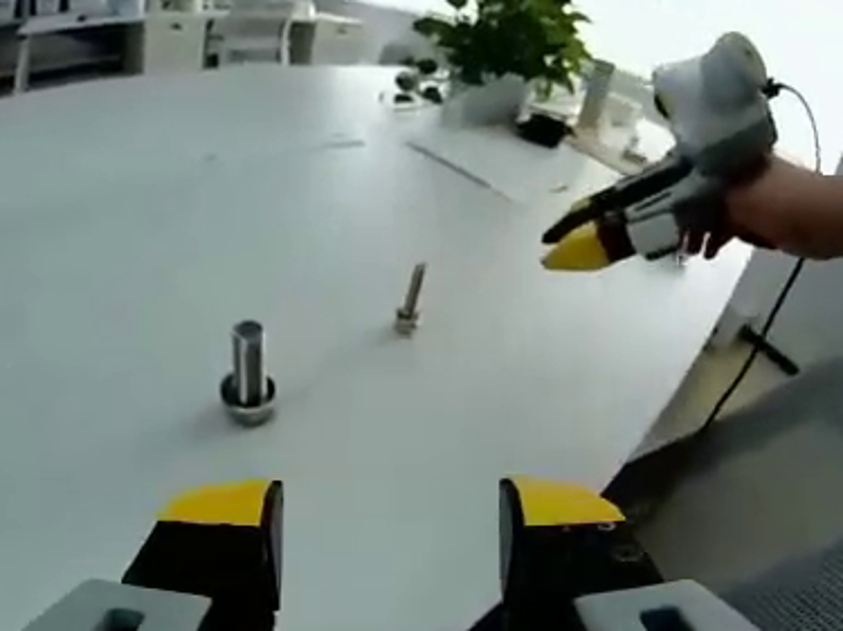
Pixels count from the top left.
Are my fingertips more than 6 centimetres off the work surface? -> Yes.
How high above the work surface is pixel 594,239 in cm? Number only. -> 12.8
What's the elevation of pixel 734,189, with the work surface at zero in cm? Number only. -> 19.7
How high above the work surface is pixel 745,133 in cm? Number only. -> 23.3
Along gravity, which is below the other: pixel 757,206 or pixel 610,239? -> pixel 610,239
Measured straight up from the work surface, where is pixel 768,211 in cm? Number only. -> 19.5
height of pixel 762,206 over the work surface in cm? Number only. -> 19.7
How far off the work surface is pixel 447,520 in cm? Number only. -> 0.0
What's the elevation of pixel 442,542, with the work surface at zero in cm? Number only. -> 0.0
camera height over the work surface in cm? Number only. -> 24.5
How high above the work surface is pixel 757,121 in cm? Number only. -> 24.3
